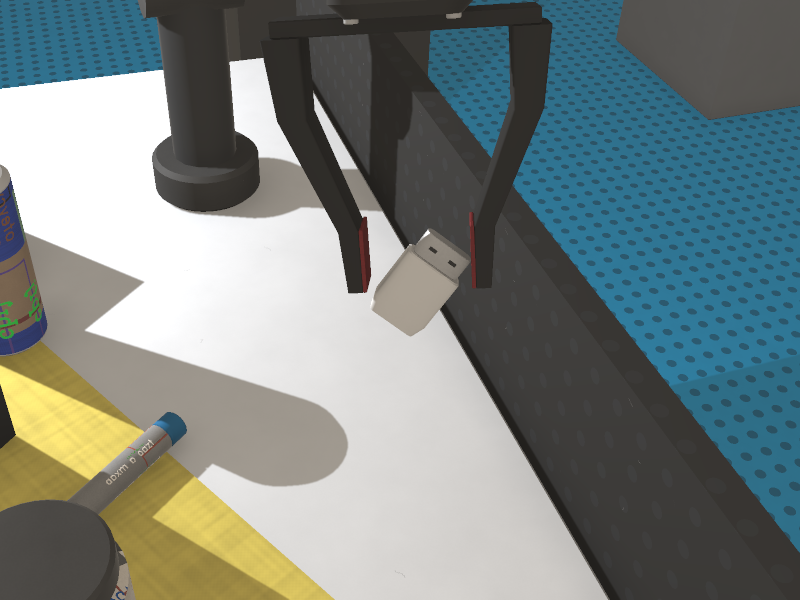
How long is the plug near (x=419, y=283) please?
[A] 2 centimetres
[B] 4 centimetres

[B] 4 centimetres

